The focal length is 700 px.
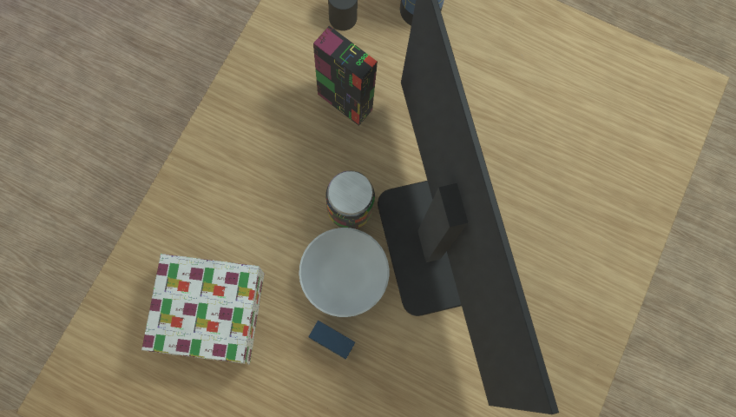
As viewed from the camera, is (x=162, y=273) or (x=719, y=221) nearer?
(x=162, y=273)

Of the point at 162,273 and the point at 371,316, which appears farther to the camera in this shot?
the point at 371,316

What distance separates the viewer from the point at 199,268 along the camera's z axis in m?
1.084

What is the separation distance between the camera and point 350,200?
3.595ft

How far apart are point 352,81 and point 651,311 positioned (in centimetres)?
136.1

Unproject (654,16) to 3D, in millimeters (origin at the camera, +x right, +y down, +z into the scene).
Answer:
(923, -618, 2258)

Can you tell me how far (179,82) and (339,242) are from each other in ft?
3.938

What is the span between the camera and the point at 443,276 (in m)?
1.162

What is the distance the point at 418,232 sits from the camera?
46.08 inches

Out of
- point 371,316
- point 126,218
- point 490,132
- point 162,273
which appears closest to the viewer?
point 162,273

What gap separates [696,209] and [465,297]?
136.1 centimetres

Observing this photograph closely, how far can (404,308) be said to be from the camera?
1.149 meters

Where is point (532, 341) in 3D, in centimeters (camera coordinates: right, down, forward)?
(17.5, 14.2, 74.8)

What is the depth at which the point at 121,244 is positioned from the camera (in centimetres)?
116.7

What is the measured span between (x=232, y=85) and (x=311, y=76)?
0.140m

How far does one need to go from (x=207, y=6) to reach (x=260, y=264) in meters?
1.318

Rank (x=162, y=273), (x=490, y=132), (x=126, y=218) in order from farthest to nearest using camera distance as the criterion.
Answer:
1. (x=126, y=218)
2. (x=490, y=132)
3. (x=162, y=273)

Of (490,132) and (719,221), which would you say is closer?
(490,132)

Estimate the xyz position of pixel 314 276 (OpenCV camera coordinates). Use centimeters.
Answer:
(-8.8, 11.2, 115.4)

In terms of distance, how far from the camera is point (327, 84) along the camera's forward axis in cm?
116.5

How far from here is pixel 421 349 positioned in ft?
3.745

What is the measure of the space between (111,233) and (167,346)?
3.536 ft

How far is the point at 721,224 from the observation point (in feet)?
6.875
